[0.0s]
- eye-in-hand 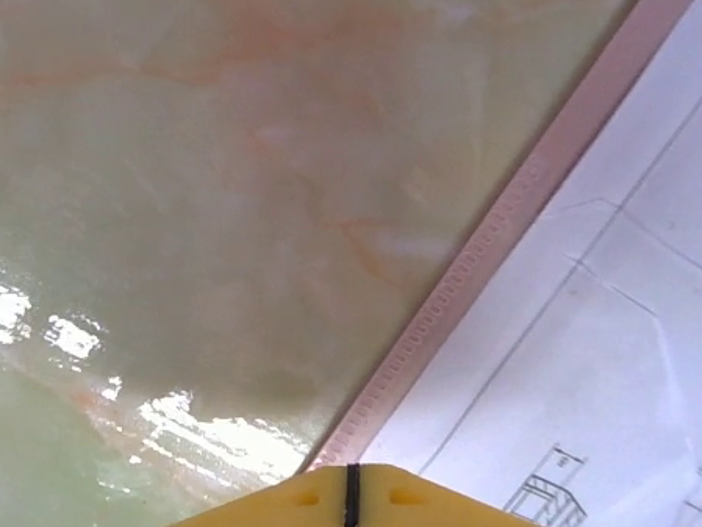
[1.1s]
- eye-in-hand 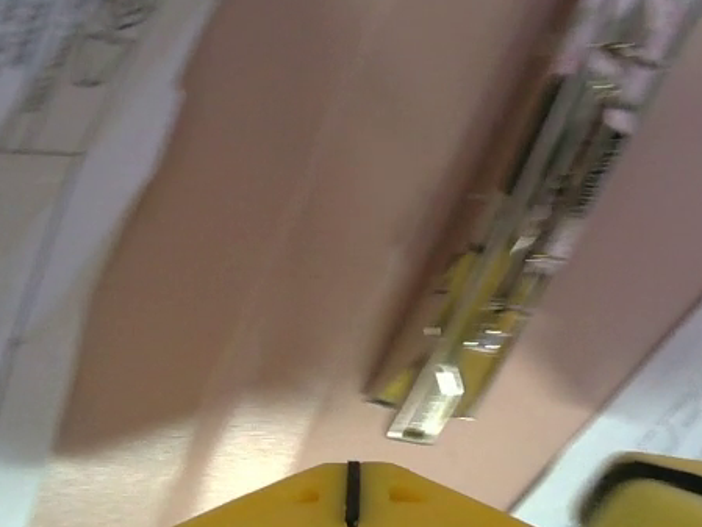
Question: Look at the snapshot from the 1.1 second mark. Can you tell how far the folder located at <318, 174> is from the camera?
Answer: In camera coordinates, the folder located at <318, 174> has a depth of 89 mm.

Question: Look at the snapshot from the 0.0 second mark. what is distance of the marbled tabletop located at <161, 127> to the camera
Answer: The z-distance from the camera to the marbled tabletop located at <161, 127> is 87 mm.

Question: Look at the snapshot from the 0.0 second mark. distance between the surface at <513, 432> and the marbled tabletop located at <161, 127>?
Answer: The distance from the surface at <513, 432> to the marbled tabletop located at <161, 127> is 80 mm.

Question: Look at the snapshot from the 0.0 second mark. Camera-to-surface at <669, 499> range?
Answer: From the lens, the surface at <669, 499> is about 125 mm away.

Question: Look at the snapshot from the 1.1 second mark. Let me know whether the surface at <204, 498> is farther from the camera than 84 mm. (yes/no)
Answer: Yes.

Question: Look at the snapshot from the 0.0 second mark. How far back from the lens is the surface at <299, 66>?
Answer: The surface at <299, 66> sits 87 mm from the camera.

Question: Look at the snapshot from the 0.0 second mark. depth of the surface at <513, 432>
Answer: The camera's distance to the surface at <513, 432> comes out to 113 mm.

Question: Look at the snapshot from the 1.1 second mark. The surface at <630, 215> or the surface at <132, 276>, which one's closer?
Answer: When the surface at <132, 276> and the surface at <630, 215> are compared by distance to the camera, the closer is the surface at <132, 276>.

